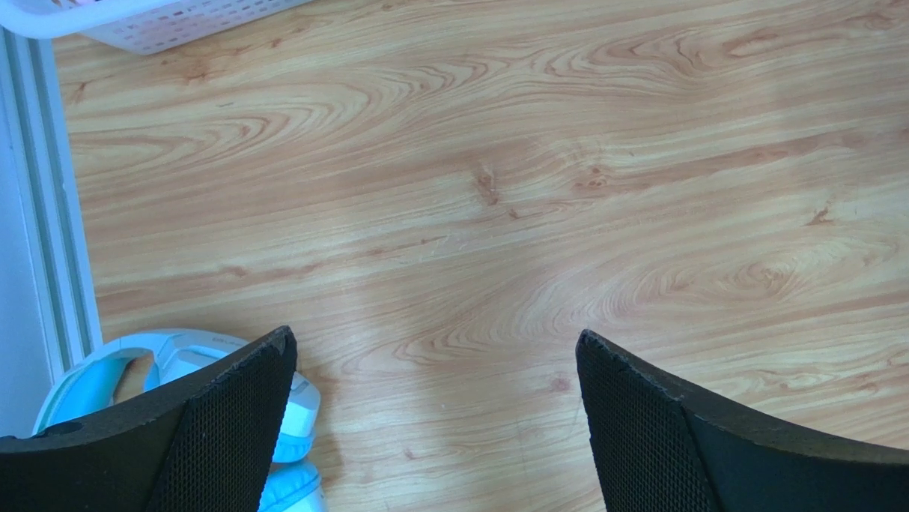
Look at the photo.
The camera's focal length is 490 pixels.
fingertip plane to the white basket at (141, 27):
26.7 cm
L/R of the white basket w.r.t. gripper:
left
